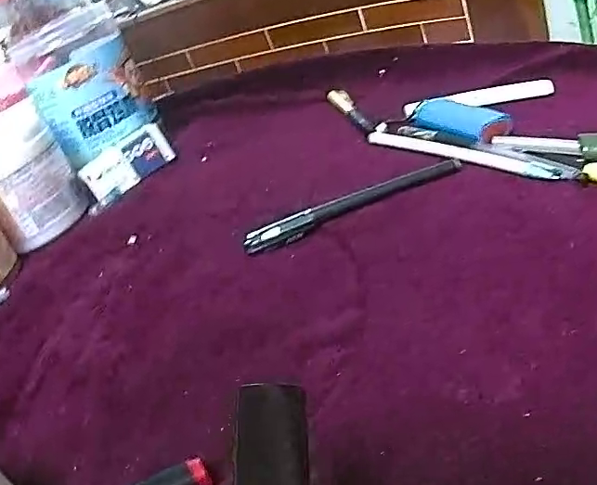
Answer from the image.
Where along the depth axis is pixel column 589, row 458, counting from the camera? Use a full sentence. -> Judging by eye, pixel column 589, row 458 is 0.166 meters from the camera.
Based on this photo, what's the distance between pixel column 210, row 153 and pixel column 222, row 154? Use a full sentence. -> The 3D distance between pixel column 210, row 153 and pixel column 222, row 154 comes to 0.014 meters.
dist pixel column 454, row 399 to pixel column 21, row 448? Use a full sentence. -> Between pixel column 454, row 399 and pixel column 21, row 448, the distance is 0.208 meters.
Looking at this photo, is pixel column 454, row 399 farther from the camera than pixel column 210, row 153? Reply YES or NO. -> NO
For pixel column 520, row 219 and pixel column 21, row 448, how much farther from the camera is the first? Use a full sentence. -> Relative to the camera, pixel column 520, row 219 is deeper than pixel column 21, row 448 by 0.044 meters.
How much distance separates the camera from pixel column 151, row 404? Use a full sentence. -> The photo places pixel column 151, row 404 at a depth of 0.249 meters.
